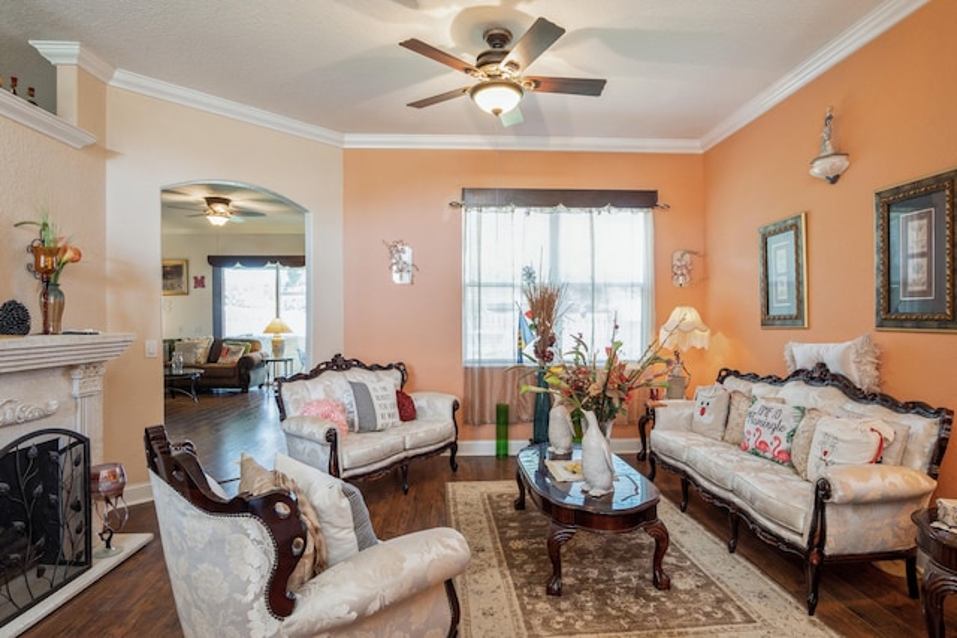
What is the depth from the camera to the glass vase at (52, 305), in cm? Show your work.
Opposite edges: (53, 282), (53, 334)
True size across the line of sight: about 28.8 cm
Size in pixels = 334 - 282 = 52 px
Focal length: about 490 px
Distance = focal length * true size / size in pixels = 490 * 28.8 / 52 = 271.4 cm
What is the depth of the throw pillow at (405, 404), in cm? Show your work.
Opposite edges: (402, 389), (407, 422)
True size across the line of sight: about 28.0 cm
Size in pixels = sqrt((407 - 402)^2 + (422 - 389)^2) = 33 px
Distance = focal length * true size / size in pixels = 490 * 28.0 / 33 = 415.8 cm
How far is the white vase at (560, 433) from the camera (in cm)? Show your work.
Opposite edges: (561, 403), (559, 456)
True size across the line of sight: about 34.0 cm
Size in pixels = sqrt((561 - 559)^2 + (456 - 403)^2) = 53 px
Distance = focal length * true size / size in pixels = 490 * 34.0 / 53 = 314.3 cm
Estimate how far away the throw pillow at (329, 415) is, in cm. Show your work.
Opposite edges: (302, 405), (348, 428)
True size across the line of sight: about 38.7 cm
Size in pixels = sqrt((348 - 302)^2 + (428 - 405)^2) = 51 px
Distance = focal length * true size / size in pixels = 490 * 38.7 / 51 = 371.8 cm
